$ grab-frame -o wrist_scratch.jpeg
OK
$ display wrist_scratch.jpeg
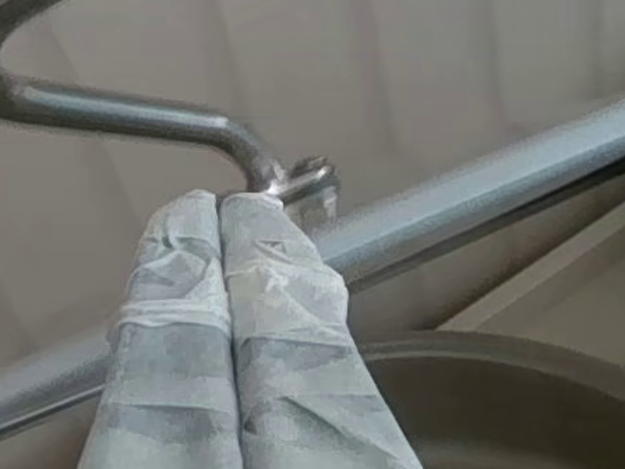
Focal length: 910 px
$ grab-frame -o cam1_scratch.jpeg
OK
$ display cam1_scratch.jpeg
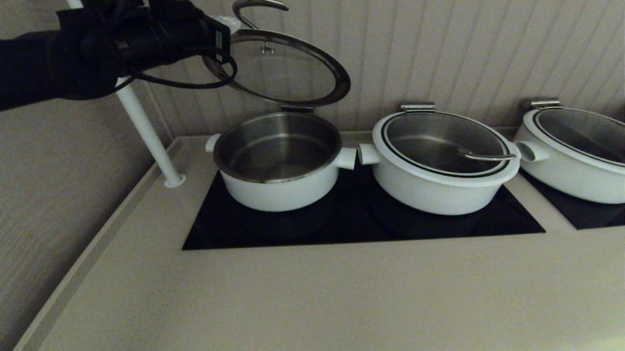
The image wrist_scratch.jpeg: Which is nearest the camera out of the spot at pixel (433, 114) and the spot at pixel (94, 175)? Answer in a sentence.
Between the spot at pixel (433, 114) and the spot at pixel (94, 175), the one that comes first in depth is the spot at pixel (94, 175).
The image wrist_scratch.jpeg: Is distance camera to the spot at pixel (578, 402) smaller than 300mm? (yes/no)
no
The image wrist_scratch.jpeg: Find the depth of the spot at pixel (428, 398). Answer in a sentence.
The distance from the camera to the spot at pixel (428, 398) is 415mm.
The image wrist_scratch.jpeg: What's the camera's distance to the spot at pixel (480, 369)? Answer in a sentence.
Looking through the camera, the spot at pixel (480, 369) is about 399mm away.
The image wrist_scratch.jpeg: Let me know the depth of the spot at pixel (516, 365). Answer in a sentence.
Looking through the camera, the spot at pixel (516, 365) is about 391mm away.
